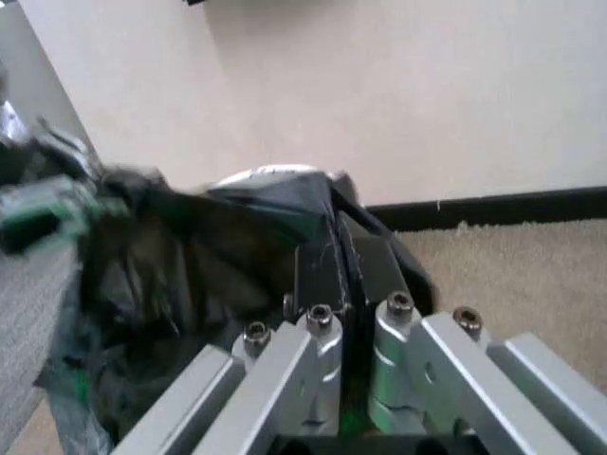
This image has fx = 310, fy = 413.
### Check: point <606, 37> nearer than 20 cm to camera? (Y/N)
N

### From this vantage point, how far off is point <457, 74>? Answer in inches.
Approximately 18.9 in

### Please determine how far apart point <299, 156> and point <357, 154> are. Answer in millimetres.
Approximately 115 mm

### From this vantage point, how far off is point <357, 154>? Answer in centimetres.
Approximately 59.7 cm

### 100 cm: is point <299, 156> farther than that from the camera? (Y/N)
N

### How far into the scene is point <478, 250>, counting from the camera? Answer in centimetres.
Approximately 58.4 cm

